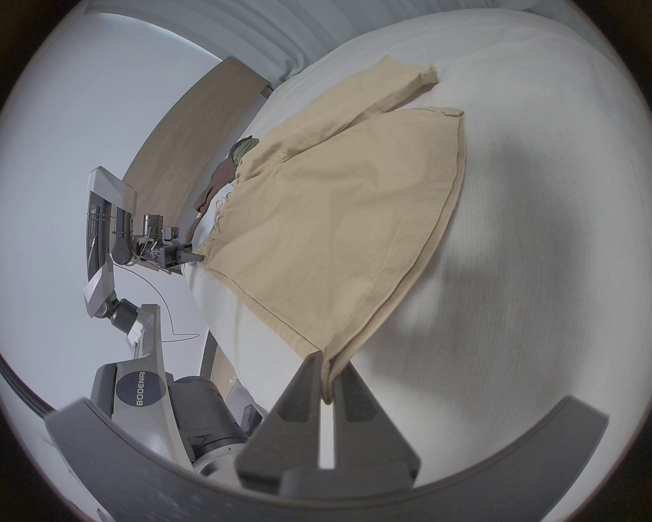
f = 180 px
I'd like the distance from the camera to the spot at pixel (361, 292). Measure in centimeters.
Around 11.3cm
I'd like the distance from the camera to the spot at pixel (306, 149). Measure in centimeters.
Around 23.5cm
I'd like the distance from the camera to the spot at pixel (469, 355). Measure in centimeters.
Around 7.5cm
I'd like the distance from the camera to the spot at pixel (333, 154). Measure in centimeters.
Around 17.7cm
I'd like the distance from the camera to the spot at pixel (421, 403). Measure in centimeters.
Around 8.0cm
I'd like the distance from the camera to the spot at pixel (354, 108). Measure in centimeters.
Around 17.5cm
